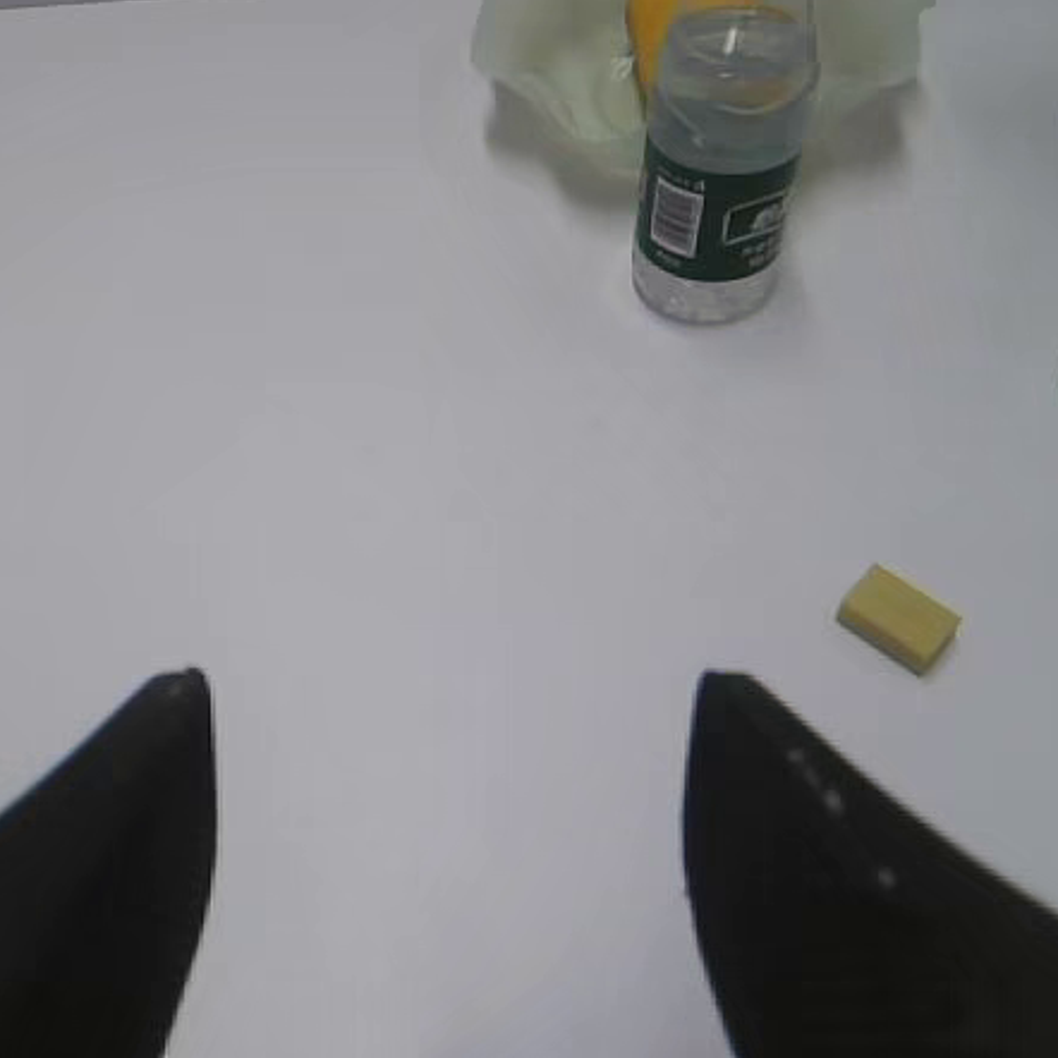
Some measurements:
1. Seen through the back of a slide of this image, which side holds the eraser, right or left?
left
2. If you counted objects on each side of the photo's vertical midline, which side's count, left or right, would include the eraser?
right
